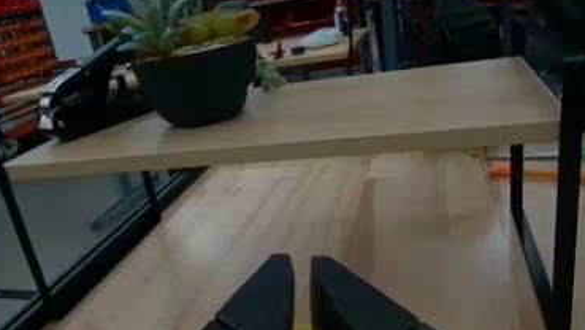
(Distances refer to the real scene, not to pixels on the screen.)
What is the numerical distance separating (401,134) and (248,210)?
12.50 inches

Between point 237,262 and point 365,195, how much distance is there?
177mm

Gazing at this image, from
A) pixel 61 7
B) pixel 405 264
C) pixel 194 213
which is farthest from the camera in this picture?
pixel 61 7

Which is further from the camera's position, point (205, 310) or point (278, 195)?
point (278, 195)

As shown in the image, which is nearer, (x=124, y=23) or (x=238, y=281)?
(x=124, y=23)

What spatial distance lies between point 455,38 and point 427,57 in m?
0.049

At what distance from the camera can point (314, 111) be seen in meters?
0.386

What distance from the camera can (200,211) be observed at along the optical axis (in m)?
0.614

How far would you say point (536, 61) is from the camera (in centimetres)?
39.3

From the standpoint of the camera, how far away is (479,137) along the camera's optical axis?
0.968ft

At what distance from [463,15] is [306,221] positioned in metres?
0.331

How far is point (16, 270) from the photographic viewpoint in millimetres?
2318

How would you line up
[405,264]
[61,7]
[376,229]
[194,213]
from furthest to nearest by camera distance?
1. [61,7]
2. [194,213]
3. [376,229]
4. [405,264]

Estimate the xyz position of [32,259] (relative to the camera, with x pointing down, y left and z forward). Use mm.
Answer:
(82, 226, 429)

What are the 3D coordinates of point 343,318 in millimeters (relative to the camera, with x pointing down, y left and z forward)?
(24, -8, 78)

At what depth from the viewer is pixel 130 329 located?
40.6 cm

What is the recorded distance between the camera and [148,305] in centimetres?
43.6

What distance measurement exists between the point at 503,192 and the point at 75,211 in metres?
2.731

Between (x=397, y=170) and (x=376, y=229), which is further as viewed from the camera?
(x=397, y=170)

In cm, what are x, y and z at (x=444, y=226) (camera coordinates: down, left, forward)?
(5.9, -14.4, 49.5)

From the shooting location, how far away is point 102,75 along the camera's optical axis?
0.447m

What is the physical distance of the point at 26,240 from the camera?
1.381ft

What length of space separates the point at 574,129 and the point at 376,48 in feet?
7.092
